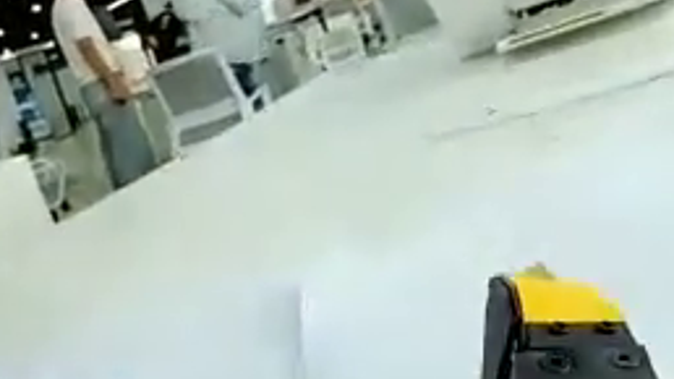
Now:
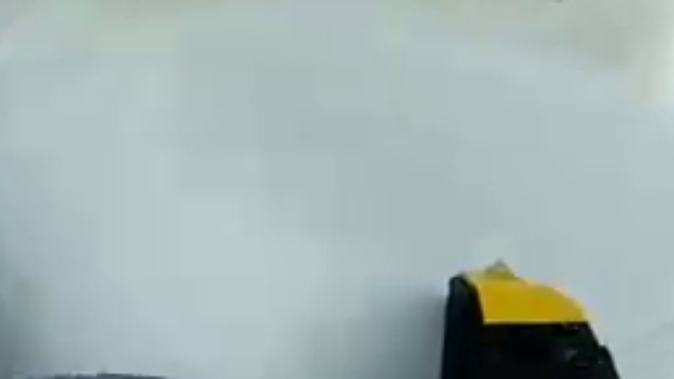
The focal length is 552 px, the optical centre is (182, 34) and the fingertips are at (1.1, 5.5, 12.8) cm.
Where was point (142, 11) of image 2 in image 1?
[398, 236]
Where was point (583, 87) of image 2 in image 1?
out of view
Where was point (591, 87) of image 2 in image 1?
out of view
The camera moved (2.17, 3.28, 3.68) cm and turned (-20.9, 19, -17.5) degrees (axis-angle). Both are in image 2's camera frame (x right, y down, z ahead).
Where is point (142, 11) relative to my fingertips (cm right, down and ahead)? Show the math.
Same point in image 1: (398, 236)
Lens distortion: too large to triangulate
Depth by eye ≈ 29.9 cm
Right of the camera = (x - centre x) · depth / focal length = (142 - 182) · 29.9 / 552 = -2.2 cm
Down from the camera = (y - centre y) · depth / focal length = (11 - 34) · 29.9 / 552 = -1.2 cm
Offset = (right, down, depth) - fingertips = (-2.2, -1.2, 29.9) - (1.1, 5.5, 12.8) = (-3.3, -6.7, 17.1) cm
Between the fingers? no
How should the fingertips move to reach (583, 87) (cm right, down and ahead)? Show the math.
Same point in image 1: out of view, so can't triangulate
Depth by eye ≈ 20.6 cm
Right of the camera ≈ 18.7 cm
Down from the camera ≈ 2.5 cm
Offset = (right, down, depth) - fingertips = (18.7, 2.5, 20.6) - (1.1, 5.5, 12.8) = (17.6, -3.0, 7.8) cm
Between the fingers? no
